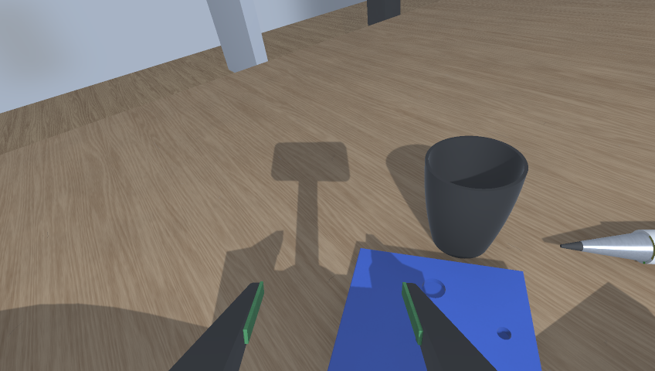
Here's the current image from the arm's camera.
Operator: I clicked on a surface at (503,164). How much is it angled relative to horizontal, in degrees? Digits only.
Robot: 87
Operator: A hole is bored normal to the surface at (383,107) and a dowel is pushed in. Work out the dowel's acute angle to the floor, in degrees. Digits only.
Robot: 90
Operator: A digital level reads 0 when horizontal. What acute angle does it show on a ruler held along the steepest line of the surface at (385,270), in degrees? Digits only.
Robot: 0
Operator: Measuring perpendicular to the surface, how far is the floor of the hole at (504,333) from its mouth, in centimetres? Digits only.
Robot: 0.4
